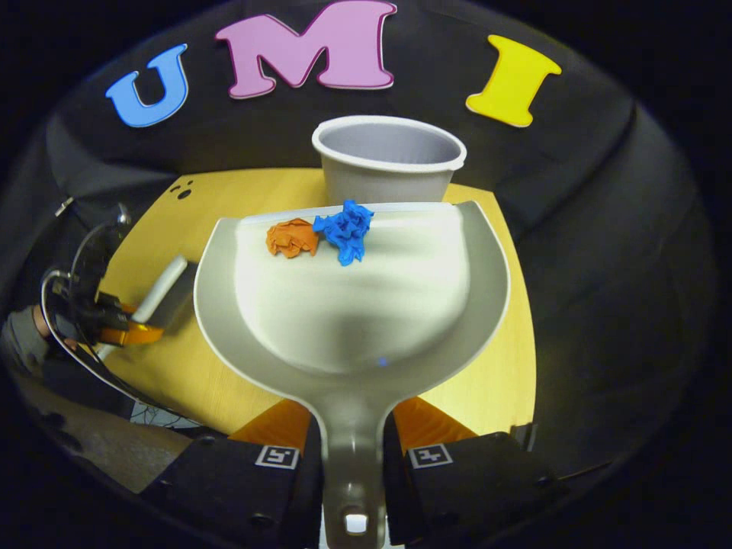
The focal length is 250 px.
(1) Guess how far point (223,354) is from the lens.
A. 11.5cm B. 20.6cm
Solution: A.
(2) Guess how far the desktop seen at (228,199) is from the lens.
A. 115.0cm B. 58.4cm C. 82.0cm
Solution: B.
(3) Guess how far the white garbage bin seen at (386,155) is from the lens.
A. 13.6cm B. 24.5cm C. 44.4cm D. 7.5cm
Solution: C.
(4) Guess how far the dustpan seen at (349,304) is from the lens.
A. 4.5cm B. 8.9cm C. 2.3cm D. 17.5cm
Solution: D.
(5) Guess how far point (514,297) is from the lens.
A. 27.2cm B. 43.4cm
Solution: B.
